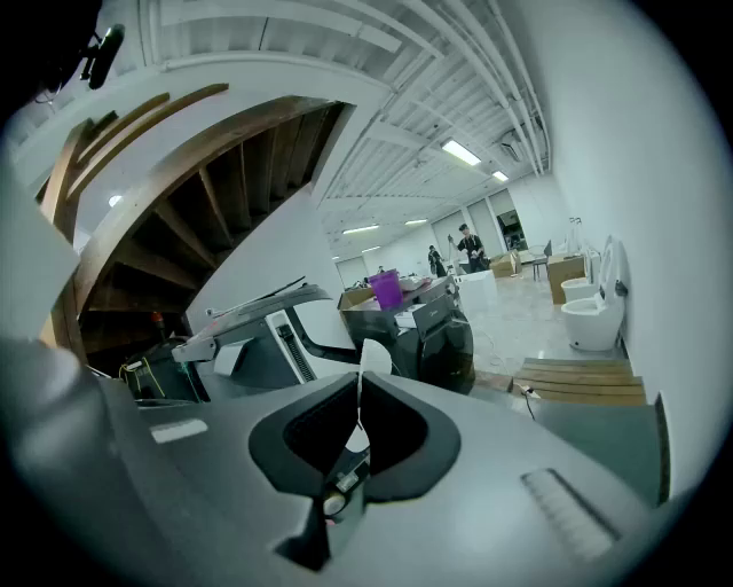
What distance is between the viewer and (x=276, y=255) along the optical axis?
182.4 cm

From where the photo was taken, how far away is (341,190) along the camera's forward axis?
2.833 metres

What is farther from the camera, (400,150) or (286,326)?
(400,150)

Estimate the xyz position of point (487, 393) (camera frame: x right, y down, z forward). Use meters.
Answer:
(0.860, 0.734, 0.944)

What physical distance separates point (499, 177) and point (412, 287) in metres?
4.606

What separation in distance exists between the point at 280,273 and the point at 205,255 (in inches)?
31.29

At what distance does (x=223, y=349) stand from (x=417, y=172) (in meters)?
3.744

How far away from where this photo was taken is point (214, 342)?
432mm

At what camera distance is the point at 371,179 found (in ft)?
9.037

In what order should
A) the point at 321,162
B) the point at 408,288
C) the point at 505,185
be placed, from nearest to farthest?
the point at 408,288 < the point at 321,162 < the point at 505,185

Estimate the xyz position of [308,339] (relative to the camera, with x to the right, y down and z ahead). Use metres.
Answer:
(-0.218, 0.204, 0.653)

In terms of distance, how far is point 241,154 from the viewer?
0.715m

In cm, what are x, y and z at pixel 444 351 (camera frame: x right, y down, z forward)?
(46.1, 35.7, 89.7)

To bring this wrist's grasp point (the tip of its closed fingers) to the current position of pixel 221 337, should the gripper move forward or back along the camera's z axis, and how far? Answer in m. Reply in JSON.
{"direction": "forward", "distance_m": 0.347}

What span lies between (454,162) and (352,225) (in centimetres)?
275.2

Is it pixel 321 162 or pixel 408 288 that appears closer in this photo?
pixel 408 288

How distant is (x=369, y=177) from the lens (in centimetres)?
264.7

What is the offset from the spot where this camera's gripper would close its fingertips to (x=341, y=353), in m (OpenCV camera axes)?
(-0.092, 0.242, 0.644)

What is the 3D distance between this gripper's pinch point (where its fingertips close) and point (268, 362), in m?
0.566

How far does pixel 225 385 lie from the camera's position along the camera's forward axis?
16.58 inches

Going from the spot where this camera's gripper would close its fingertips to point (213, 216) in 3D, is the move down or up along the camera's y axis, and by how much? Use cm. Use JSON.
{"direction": "up", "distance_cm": 55.4}

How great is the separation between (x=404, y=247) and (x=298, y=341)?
500.2 cm

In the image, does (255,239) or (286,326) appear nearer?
(286,326)

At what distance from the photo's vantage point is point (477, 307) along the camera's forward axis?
10.176 ft

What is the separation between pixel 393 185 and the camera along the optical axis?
318.7 centimetres

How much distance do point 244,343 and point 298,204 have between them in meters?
2.047

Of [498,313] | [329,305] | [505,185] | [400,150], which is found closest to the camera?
[329,305]
